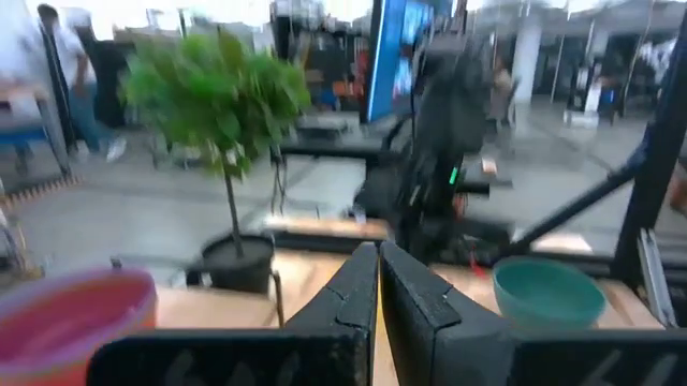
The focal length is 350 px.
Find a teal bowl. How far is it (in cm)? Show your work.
Pixel: (550, 298)
Edges: (495, 293), (602, 293)
Size in pixels = 602 − 495 = 107 px
Physical size ≈ 15.5 cm
Distance = focal length × physical size ÷ size in pixels = 350 × 15.5 ÷ 107 = 50.7 cm
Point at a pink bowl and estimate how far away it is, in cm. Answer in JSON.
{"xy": [68, 312], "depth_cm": 31.0}
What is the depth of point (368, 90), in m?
0.92
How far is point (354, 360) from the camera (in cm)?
3.5
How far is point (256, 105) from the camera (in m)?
0.43
